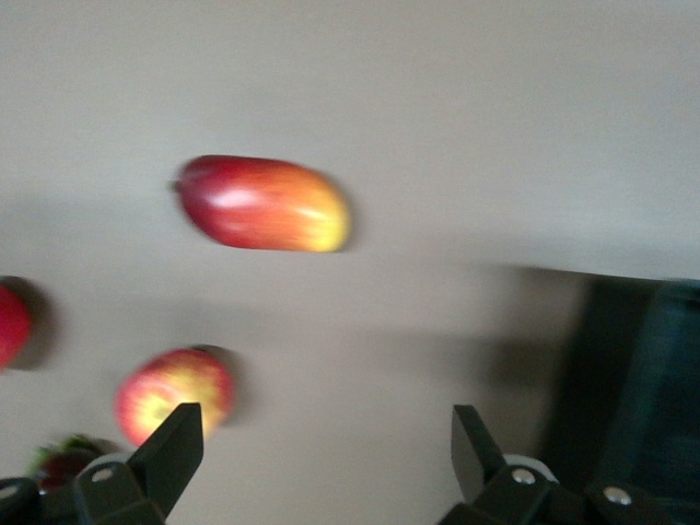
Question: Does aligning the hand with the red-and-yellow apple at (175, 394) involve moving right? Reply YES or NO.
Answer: NO

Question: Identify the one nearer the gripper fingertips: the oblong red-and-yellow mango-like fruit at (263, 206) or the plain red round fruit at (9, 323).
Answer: The oblong red-and-yellow mango-like fruit is the closer one.

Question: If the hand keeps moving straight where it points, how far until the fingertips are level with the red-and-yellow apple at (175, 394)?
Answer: That'd be 4.8 in.

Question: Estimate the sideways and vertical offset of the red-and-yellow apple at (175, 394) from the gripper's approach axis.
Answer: It's 4.4 in left and 1.4 in down.

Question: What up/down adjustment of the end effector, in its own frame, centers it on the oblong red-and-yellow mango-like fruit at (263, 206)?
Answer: Move the gripper 3.6 in up.

